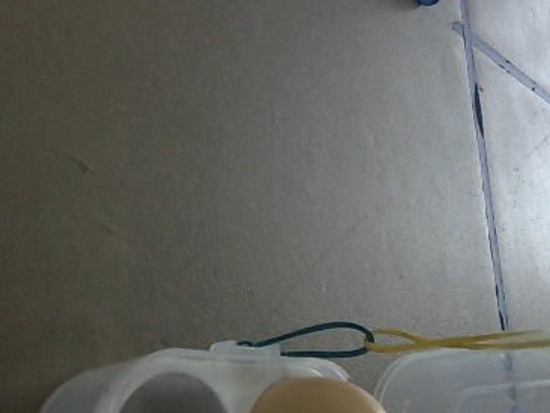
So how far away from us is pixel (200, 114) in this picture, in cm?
About 26.8cm.

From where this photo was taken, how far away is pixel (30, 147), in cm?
About 21.4cm.

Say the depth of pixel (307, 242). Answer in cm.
About 29.7cm.

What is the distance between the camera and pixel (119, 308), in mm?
About 221mm.

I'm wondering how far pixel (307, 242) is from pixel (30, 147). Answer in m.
About 0.123m.

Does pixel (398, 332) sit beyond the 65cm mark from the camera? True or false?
False.

